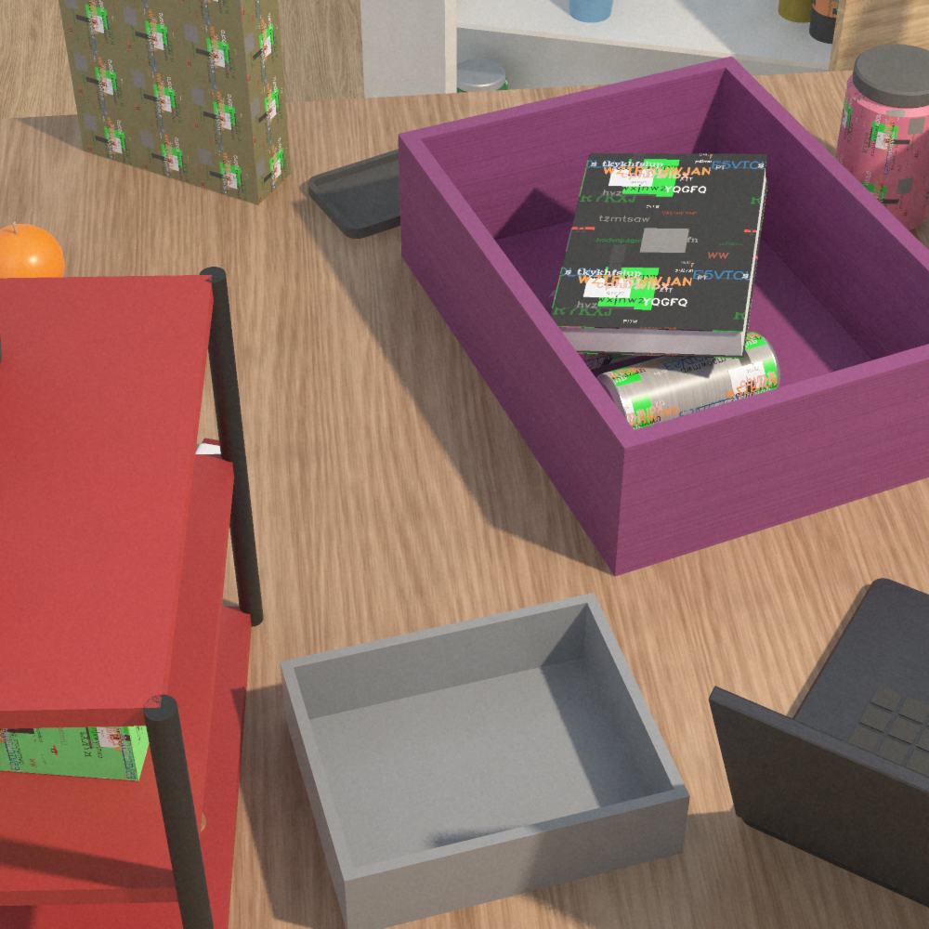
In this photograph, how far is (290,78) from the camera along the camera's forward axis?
2.960 meters

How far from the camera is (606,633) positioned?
118.0 centimetres

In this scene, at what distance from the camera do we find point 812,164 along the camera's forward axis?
1.463m

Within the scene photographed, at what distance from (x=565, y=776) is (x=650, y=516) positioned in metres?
0.199

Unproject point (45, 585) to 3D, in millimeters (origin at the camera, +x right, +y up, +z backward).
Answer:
(-199, -58, -889)

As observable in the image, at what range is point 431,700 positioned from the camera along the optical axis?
1.209m

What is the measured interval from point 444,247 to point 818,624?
0.419 metres

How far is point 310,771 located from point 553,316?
412mm

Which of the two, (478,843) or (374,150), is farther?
(374,150)

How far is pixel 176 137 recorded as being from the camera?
161.0 cm

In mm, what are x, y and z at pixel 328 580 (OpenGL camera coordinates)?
(-94, -80, -1291)

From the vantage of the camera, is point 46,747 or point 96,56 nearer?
point 46,747

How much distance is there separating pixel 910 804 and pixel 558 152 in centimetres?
75.1

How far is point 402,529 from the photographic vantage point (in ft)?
4.351

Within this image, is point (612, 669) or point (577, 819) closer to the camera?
point (577, 819)

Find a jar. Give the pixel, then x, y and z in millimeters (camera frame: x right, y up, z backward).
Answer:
(889,129), at (342, 269, -1506)

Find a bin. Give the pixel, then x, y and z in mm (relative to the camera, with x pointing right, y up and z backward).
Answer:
(479, 762), at (10, -186, -1172)

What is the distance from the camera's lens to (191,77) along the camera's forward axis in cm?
155.8

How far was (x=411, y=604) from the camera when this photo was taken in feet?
4.180
